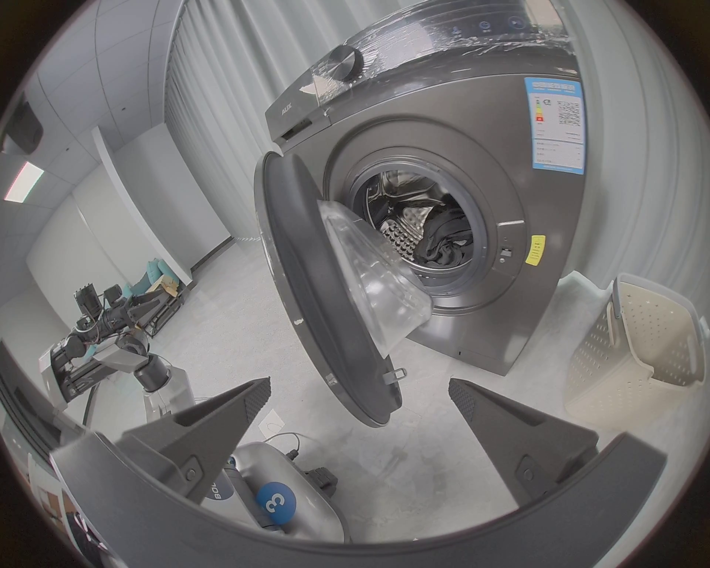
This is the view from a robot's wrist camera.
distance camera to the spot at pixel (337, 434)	0.54 m.
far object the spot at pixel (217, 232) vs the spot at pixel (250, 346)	The spot at pixel (217, 232).
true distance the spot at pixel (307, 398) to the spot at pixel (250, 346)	0.55 m.
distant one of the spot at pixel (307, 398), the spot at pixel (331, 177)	The spot at pixel (307, 398).
